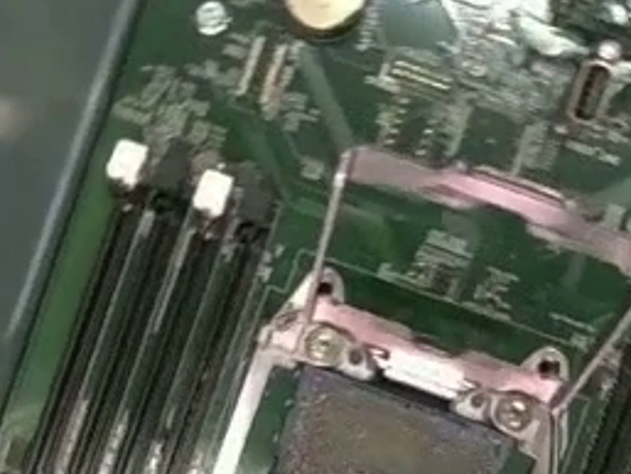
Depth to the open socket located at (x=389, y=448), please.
0.23 m.
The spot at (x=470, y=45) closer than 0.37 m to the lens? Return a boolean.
True
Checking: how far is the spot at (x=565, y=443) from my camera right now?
0.23 m.
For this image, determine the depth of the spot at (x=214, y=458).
0.23 m.
